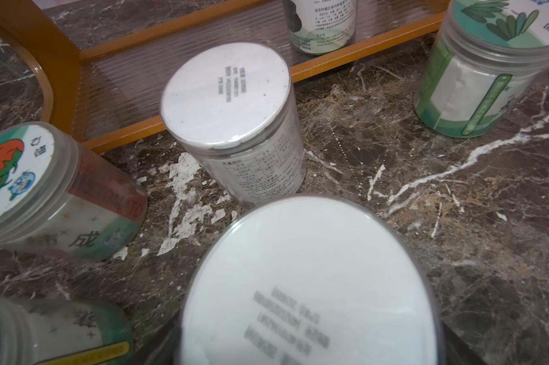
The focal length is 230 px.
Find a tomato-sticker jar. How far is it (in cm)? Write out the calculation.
Position in the image: (67, 207)
Endpoints: (57, 256), (71, 137)
Apparent span = sqrt((71 - 57)**2 + (256 - 137)**2) = 120 px
True span ~ 8.4 cm
Distance from the camera = focal length * true span / apparent span = 230 * 8.4 / 120 = 16.1 cm
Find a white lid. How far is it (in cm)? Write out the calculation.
Position in the image: (225, 94)
Endpoints: (167, 128), (285, 62)
Apparent span = sqrt((285 - 167)**2 + (128 - 62)**2) = 135 px
True span ~ 8.0 cm
Distance from the camera = focal length * true span / apparent span = 230 * 8.0 / 135 = 13.6 cm
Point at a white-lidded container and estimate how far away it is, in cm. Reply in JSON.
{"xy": [229, 114], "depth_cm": 13.0}
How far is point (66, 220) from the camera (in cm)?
15.7
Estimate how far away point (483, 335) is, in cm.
15.5
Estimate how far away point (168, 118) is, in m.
0.135
